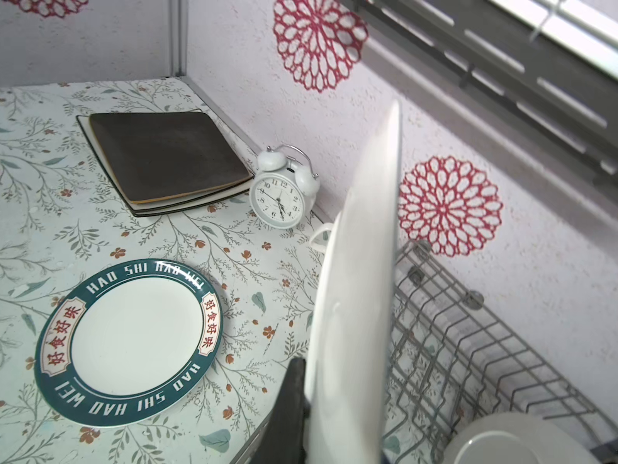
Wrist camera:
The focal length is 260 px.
> need distance the spot at pixel (74, 411) to the spot at pixel (211, 227)
Answer in cm. No need to be exact.
Best guess: 26 centimeters.
> how far is it the spot at pixel (501, 312) to the spot at pixel (241, 446)
Answer in cm. No need to be exact.
About 45 centimeters.
> The spot at pixel (74, 411) and the spot at pixel (501, 312): which of them is farther from the lens?
The spot at pixel (501, 312) is deeper.
